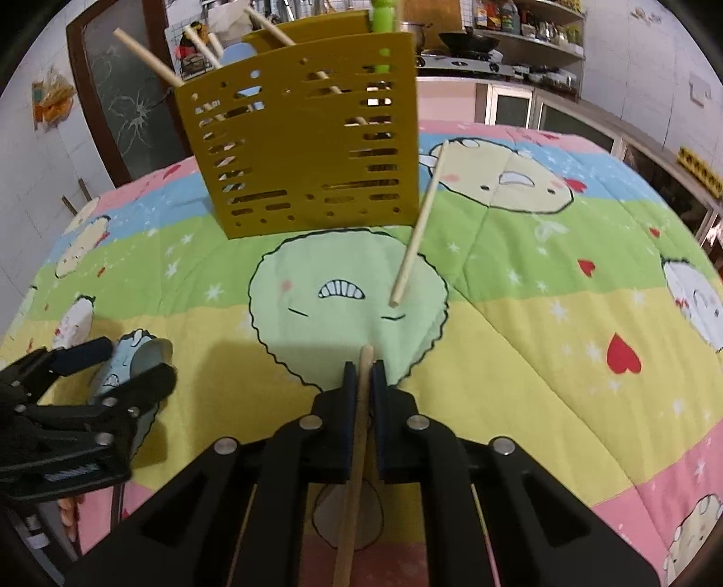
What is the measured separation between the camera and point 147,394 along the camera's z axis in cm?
10.1

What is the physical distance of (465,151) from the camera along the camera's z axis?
0.247m

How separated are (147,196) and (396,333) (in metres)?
0.411

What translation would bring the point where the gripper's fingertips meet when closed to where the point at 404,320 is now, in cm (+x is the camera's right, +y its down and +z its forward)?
(2.0, -2.4, 1.0)

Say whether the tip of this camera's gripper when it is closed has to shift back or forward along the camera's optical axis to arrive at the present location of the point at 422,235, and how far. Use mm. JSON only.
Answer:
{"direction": "forward", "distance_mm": 47}

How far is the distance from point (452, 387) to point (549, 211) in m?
0.163

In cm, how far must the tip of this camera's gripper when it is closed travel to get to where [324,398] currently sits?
3.6

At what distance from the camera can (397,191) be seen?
0.561 ft

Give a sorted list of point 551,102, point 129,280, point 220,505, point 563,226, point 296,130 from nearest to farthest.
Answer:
point 220,505, point 296,130, point 563,226, point 129,280, point 551,102

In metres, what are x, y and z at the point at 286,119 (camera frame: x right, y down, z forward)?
(-0.045, -0.104, 0.136)

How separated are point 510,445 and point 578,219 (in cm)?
19.5

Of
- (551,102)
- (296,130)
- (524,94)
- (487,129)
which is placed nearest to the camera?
(296,130)

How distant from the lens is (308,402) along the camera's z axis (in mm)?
117

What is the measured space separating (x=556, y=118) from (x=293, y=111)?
1477 millimetres

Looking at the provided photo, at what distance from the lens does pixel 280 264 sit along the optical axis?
171 millimetres

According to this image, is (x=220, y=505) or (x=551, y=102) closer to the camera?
(x=220, y=505)

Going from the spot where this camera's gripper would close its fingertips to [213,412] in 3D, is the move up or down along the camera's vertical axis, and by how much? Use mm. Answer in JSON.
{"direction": "down", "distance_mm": 21}

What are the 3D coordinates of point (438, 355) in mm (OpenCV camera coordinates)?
(36, 27, 125)

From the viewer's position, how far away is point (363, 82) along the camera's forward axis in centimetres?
12.0

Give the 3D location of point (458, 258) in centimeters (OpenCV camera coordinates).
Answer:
(5.8, -2.3, 16.1)

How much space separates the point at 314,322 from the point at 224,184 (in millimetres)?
121

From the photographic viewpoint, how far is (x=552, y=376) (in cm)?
10.6

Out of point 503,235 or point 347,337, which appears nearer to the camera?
point 347,337

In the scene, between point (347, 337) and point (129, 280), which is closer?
point (347, 337)

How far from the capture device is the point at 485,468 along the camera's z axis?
0.064 meters

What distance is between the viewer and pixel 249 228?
197 millimetres

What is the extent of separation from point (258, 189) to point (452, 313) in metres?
0.148
